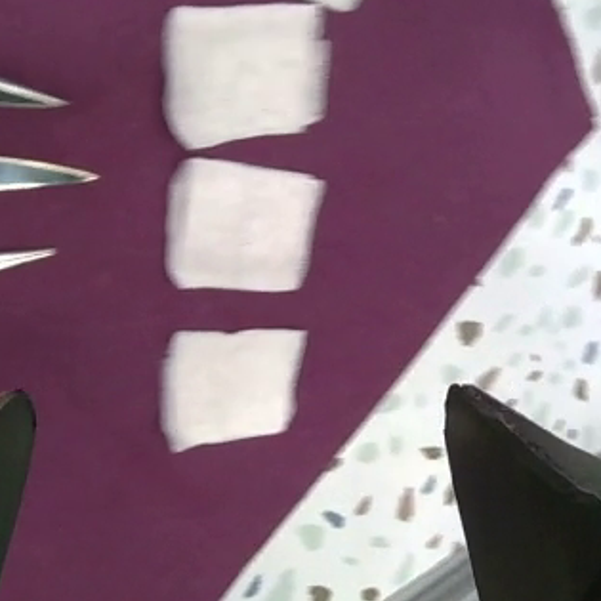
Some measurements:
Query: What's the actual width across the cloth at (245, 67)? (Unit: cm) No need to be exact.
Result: ~5cm
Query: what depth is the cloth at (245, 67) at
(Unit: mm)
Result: ~280mm
